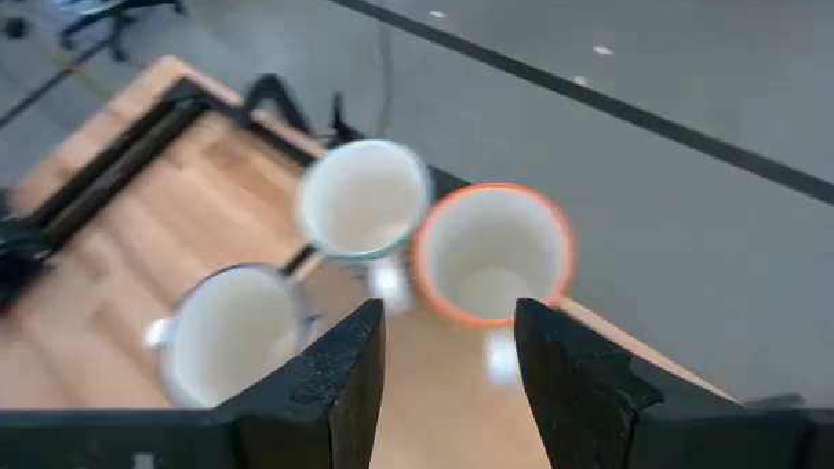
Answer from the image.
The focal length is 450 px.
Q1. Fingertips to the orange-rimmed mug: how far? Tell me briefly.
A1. Close to 7.8 inches.

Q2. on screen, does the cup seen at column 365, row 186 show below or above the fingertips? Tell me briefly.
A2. The cup seen at column 365, row 186 appears above the fingertips in the image.

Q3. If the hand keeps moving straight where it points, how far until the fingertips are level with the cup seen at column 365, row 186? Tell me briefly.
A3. 8.0 inches along the approach axis.

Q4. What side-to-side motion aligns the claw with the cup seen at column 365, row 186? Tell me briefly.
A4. Something like 1.6 inches left.

